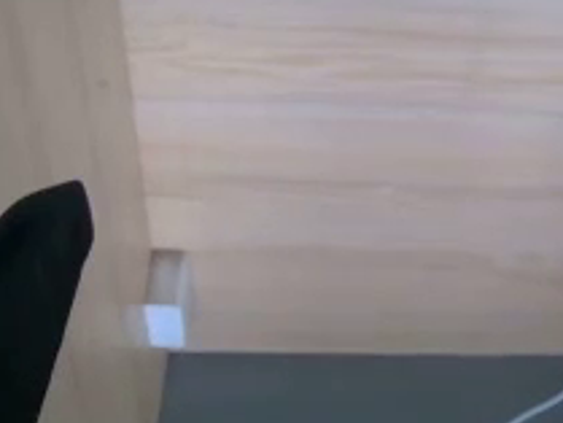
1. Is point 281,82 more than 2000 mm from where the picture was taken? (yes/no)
no
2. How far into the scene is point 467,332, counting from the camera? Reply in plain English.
Close to 1118 mm.
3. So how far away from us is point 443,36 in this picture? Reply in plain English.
817 mm or so.
